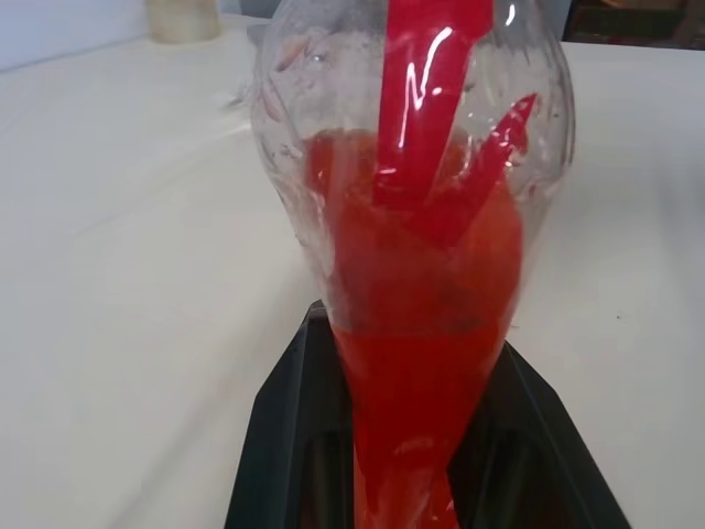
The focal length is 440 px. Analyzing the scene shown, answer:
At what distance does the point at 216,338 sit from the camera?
19.3cm

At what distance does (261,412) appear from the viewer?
0.064 m

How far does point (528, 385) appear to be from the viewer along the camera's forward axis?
70 mm

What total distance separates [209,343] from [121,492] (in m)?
0.065

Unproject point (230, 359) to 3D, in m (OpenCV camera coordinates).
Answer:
(-0.052, 0.040, 0.184)

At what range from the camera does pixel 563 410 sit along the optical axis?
2.69 inches

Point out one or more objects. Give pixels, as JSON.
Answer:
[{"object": "red drink", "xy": [425, 276]}]

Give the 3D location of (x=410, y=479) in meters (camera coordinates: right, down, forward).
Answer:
(0.009, 0.033, 0.066)

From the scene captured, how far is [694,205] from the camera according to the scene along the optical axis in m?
0.265

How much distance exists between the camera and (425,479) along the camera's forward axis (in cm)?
6.5

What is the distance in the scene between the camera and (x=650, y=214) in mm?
256

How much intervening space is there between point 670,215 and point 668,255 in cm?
4.3

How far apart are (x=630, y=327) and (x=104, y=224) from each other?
0.289 meters

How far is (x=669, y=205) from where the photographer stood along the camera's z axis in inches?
10.40

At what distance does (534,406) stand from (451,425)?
0.59 inches
